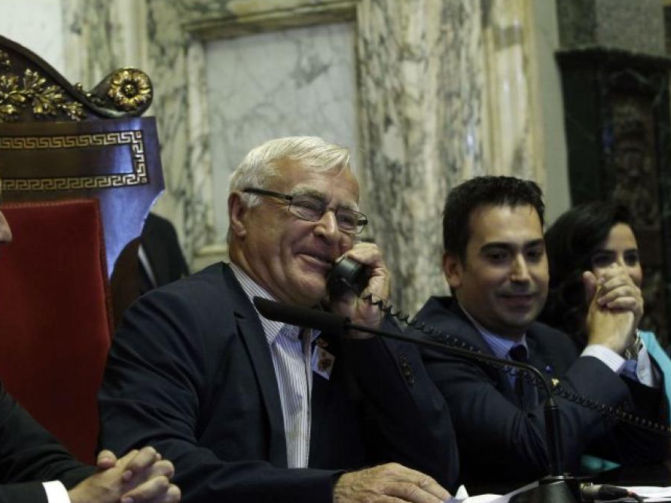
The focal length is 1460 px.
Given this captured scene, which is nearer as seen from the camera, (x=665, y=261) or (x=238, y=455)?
(x=238, y=455)

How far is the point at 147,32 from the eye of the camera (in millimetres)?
5920

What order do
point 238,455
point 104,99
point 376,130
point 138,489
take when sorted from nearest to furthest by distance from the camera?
1. point 138,489
2. point 238,455
3. point 104,99
4. point 376,130

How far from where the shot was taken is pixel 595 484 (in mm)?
2657

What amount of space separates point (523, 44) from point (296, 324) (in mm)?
3314

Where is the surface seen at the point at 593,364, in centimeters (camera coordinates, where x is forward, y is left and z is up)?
(336, -59, -26)

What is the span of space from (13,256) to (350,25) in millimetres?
2838

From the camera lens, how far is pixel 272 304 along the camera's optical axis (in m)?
2.56

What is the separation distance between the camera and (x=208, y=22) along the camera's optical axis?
5.89m

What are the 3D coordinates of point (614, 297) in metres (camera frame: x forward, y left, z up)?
(3.58, -0.68, -0.11)

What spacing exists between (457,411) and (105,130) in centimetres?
104

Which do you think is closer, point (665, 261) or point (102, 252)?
point (102, 252)

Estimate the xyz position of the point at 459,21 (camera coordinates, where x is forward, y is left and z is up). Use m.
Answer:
(5.56, -0.47, 0.88)

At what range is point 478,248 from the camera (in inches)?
145

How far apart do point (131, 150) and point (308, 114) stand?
7.99 ft

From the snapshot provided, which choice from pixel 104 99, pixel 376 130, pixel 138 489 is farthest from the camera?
pixel 376 130

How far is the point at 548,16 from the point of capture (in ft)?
19.5

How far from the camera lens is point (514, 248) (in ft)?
12.0

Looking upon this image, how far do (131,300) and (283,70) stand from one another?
261cm

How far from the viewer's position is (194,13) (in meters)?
5.92

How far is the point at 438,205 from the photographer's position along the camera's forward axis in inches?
216

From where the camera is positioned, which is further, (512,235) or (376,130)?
(376,130)

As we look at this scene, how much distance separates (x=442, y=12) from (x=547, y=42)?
1.99ft
